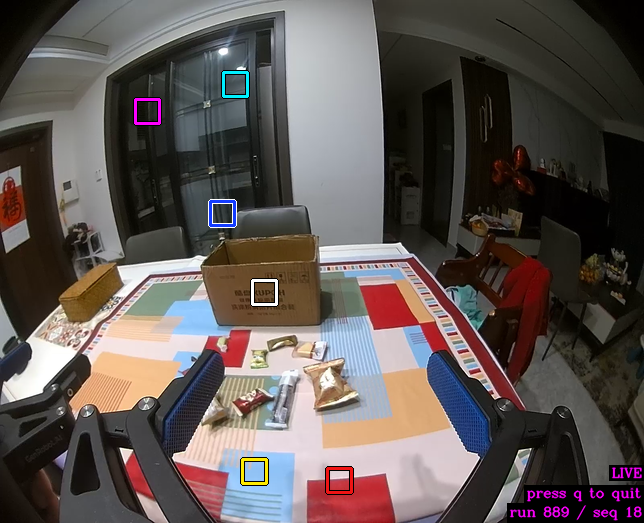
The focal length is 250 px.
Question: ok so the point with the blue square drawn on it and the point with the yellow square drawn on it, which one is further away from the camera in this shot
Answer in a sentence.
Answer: Between the point with the blue square drawn on it and the point with the yellow square drawn on it, the greater distance from the camera belongs to the point with the blue square drawn on it.

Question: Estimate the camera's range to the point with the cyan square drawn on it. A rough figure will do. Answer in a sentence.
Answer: The point with the cyan square drawn on it appears at a camera distance of 124 centimeters.

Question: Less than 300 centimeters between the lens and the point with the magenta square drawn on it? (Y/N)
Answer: Y.

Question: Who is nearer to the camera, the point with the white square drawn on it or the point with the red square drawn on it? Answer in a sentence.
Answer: Of the two, the point with the white square drawn on it and the point with the red square drawn on it, the one nearest the camera is the point with the red square drawn on it.

